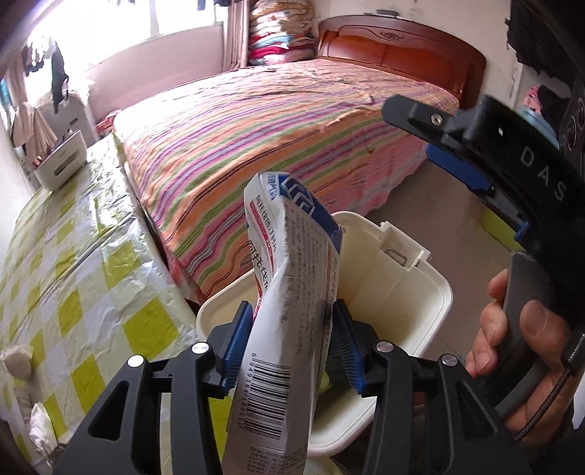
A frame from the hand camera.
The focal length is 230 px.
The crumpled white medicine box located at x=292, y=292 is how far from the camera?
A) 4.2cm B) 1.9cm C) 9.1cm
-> C
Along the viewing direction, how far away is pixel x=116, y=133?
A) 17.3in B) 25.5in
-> B
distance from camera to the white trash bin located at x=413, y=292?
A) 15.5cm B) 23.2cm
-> B
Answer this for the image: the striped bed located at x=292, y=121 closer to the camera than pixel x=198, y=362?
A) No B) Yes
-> A
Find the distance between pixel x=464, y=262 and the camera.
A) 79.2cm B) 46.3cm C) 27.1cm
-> A
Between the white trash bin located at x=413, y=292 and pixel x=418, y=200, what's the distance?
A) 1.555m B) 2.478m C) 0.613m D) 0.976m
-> D
